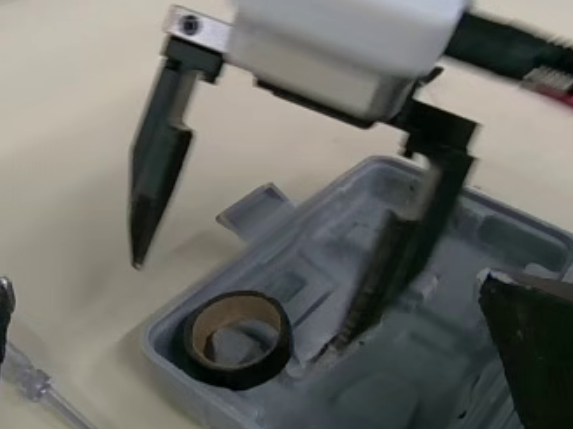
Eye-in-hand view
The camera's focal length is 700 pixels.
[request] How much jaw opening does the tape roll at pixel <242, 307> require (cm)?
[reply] About 4.3cm
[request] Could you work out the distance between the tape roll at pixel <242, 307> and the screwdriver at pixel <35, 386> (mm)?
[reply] About 89mm
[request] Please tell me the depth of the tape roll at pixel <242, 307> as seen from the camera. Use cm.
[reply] About 28.9cm
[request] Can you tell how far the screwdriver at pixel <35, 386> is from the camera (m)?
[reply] About 0.266m
